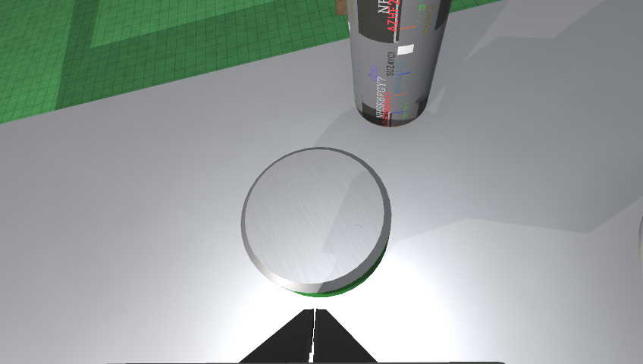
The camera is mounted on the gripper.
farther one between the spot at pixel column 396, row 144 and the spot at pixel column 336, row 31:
spot at pixel column 336, row 31
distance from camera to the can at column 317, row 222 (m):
0.168
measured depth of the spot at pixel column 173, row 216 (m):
0.222
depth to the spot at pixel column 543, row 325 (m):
0.163
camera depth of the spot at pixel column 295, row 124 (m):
0.240
